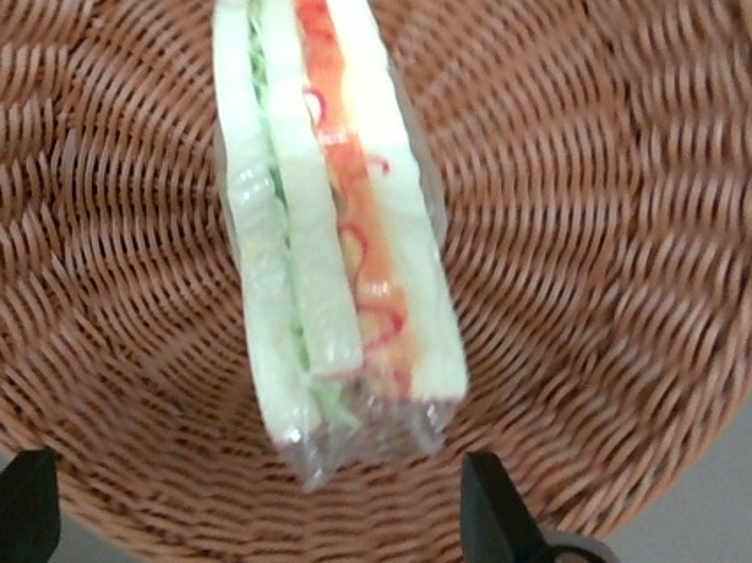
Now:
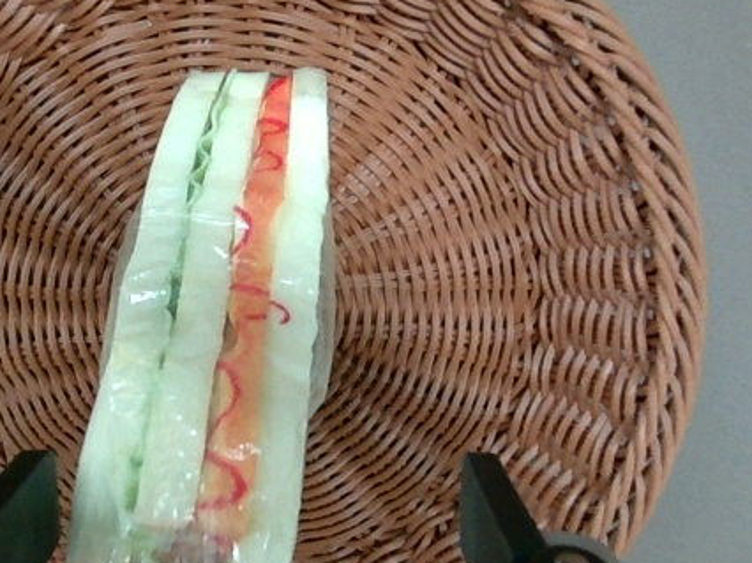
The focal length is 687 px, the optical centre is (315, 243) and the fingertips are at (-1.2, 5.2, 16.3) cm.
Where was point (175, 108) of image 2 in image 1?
[217, 28]
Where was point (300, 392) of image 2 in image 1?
[423, 225]
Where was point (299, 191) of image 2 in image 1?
[357, 55]
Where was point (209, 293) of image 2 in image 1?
[307, 171]
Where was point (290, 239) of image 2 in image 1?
[363, 97]
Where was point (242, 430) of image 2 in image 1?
[381, 272]
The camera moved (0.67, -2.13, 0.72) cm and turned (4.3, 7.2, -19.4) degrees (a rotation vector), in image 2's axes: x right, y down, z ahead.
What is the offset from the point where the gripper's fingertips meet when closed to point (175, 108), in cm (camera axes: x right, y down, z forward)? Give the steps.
Same point in image 1: (217, 28)
Lens distortion: small
With the camera's turn undone = (217, 28) rotated by (-4.3, -7.2, 19.4) degrees = (201, 44)
Parallax in y = 44 - 108 = -64 px
Pixels from centre = 44 - 243 = -199 px
Depth = (focal length * move down - pixels from centre * move ahead) / parallax = (687 * (-2.13) - (-199) * 0.72) / (-64) = (-1463.31 - (-143.28)) / (-64) = -1320.03 / (-64) = 20.6 cm
Right of the camera = (x - centre x) * depth / focal length = (175 - 315) * 20.6 / 687 = -4.2 cm
Down from the camera = (y - centre y) * depth / focal length = (108 - 243) * 20.6 / 687 = -4.0 cm
From the fingertips = (right, down, depth) - fingertips = (-4.2, -4.0, 20.6) - (-1.2, 5.2, 16.3) = (-3.0, -9.2, 4.3) cm
Would the fingertips close on that exact spot? no
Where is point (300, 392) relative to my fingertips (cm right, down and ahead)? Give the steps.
Same point in image 1: (423, 225)
Lens distortion: small
With the camera's turn undone = (423, 225) rotated by (-4.3, -7.2, 19.4) degrees = (329, 298)
Parallax in y = 298 - 392 = -94 px
Pixels from centre = 298 - 243 = 55 px
Depth = (focal length * move down - pixels from centre * move ahead) / parallax = (687 * (-2.13) - 55 * 0.72) / (-94) = (-1463.31 - 39.6) / (-94) = -1502.91 / (-94) = 16.0 cm
Right of the camera = (x - centre x) * depth / focal length = (300 - 315) * 16.0 / 687 = -0.3 cm
Down from the camera = (y - centre y) * depth / focal length = (392 - 243) * 16.0 / 687 = 3.5 cm
From the fingertips = (right, down, depth) - fingertips = (-0.3, 3.5, 16.0) - (-1.2, 5.2, 16.3) = (0.9, -1.7, -0.3) cm
Would the fingertips close on that exact spot? maybe
